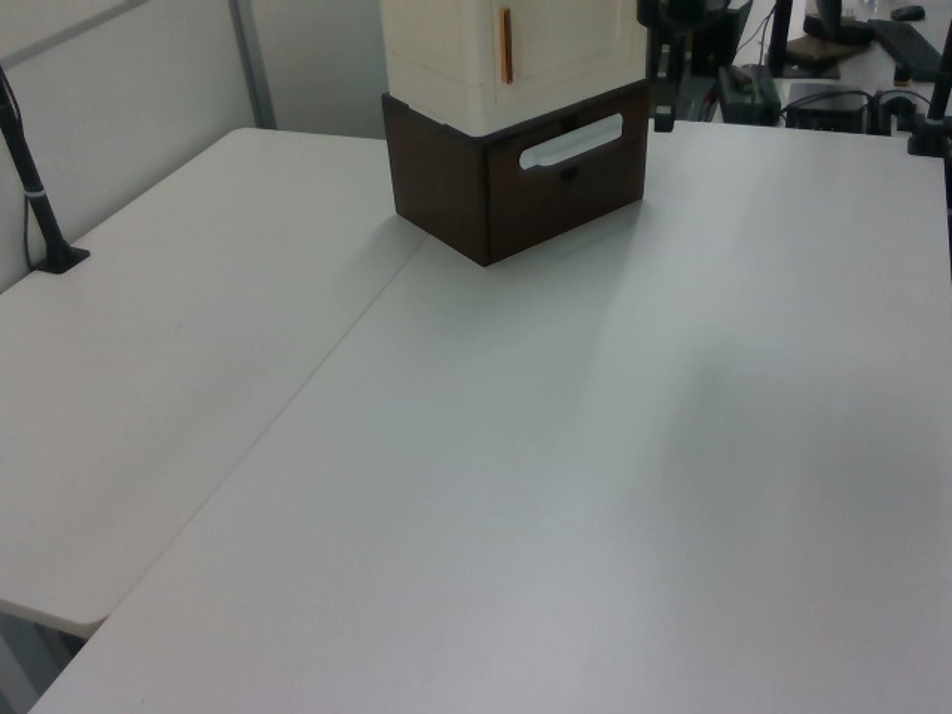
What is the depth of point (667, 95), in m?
1.015
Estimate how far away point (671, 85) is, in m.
0.979
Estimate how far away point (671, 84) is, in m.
0.976
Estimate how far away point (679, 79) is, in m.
1.012
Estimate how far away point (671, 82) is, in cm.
97.3
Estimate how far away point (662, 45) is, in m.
0.975
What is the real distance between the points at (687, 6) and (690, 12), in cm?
0.8
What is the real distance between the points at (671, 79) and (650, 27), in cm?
6.0
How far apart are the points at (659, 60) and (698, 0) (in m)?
0.069
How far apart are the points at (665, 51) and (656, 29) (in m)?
0.026
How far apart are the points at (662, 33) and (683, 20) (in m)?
0.025
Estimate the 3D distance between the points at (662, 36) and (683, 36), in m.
0.054
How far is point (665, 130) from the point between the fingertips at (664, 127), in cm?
0.8
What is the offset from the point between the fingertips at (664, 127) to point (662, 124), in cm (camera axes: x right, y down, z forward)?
-0.5, 0.1, -1.6
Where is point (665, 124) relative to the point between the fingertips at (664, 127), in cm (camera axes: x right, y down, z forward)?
-0.2, 0.1, -1.8
